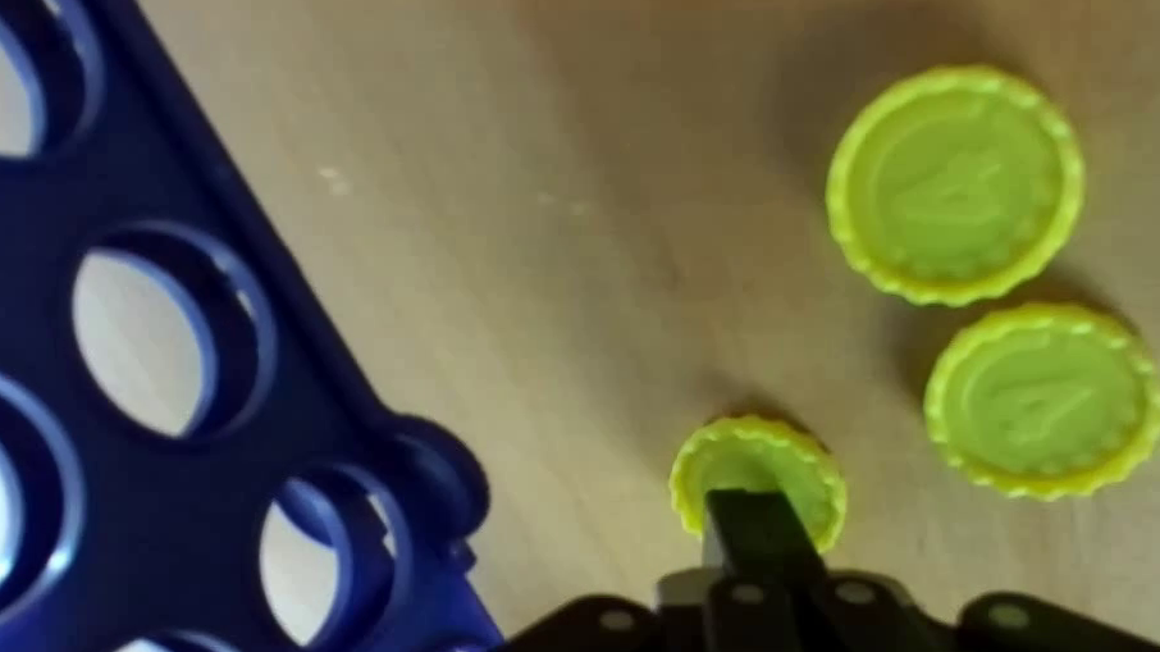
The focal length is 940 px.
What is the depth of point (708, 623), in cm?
12.1
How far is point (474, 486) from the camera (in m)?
0.13
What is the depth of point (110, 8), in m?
0.10
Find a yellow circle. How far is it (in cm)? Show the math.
Location: (957, 169)
Opposite edges: (863, 112), (1046, 262)
Apparent size = √((1046 - 863)² + (262 - 112)²) = 237 px
Actual size ≈ 3.1 cm
Distance from the camera = focal length × actual size / apparent size = 940 × 3.1 / 237 = 12.3 cm
